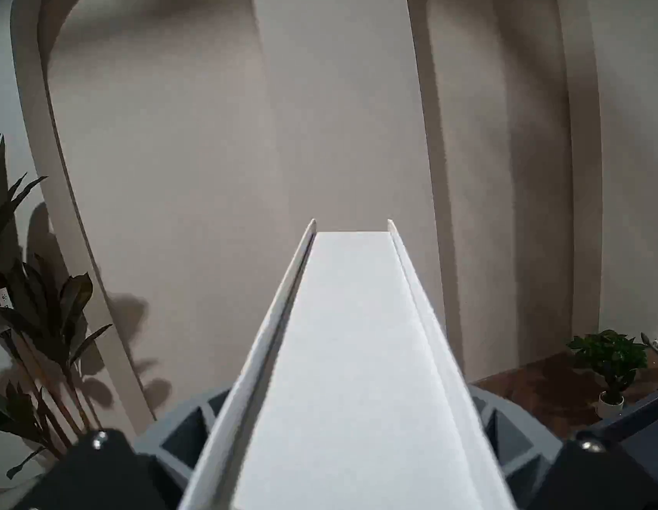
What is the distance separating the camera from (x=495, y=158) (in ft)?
5.08

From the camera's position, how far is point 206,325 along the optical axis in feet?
5.02

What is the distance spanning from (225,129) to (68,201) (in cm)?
62.5

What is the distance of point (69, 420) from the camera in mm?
1206

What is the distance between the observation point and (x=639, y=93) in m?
1.38

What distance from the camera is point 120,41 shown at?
4.070ft

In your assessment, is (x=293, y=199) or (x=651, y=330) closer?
(x=293, y=199)

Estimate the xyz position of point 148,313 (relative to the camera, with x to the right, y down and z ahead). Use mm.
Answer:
(-723, 229, 1483)

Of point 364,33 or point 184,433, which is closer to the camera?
point 184,433

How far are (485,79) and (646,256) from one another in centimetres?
114.1

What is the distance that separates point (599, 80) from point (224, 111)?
1.48m

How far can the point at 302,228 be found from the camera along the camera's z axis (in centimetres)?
130.9

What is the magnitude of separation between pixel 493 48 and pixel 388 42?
1.828ft

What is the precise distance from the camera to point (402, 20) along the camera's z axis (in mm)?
1191

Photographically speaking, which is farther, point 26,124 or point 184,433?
point 26,124

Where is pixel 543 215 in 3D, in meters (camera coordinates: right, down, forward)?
(0.989, -0.190, 1.645)

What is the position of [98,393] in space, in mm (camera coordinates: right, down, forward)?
(-864, 508, 1330)

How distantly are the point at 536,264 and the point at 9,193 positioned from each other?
6.749 ft

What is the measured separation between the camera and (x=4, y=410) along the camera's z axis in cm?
110.5

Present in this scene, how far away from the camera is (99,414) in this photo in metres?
1.35

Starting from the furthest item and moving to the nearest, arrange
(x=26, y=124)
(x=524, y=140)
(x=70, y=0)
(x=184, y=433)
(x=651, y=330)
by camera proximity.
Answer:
(x=651, y=330)
(x=524, y=140)
(x=70, y=0)
(x=26, y=124)
(x=184, y=433)

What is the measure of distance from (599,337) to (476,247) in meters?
0.70

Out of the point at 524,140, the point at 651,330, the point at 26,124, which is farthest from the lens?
the point at 651,330
